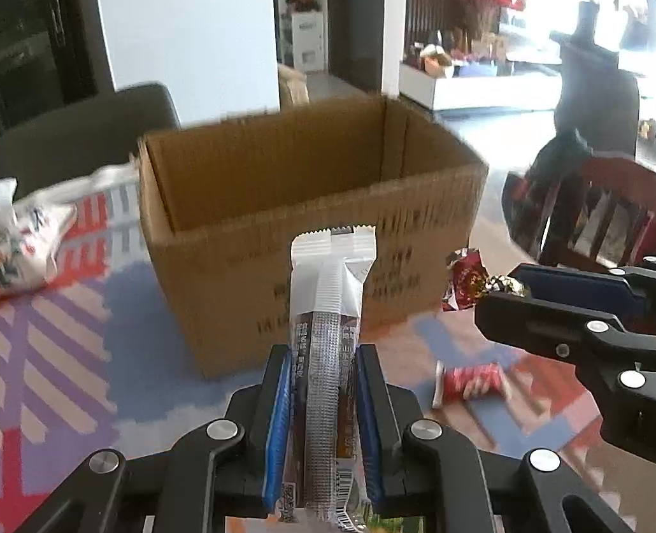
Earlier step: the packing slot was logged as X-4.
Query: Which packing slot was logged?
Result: The packing slot logged was X-4.
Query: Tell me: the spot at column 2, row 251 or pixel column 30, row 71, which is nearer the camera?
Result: The spot at column 2, row 251
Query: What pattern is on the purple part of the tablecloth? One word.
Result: Stripes
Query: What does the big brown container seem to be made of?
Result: Brown corrugated cardboard
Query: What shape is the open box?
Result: The open box is rectangular.
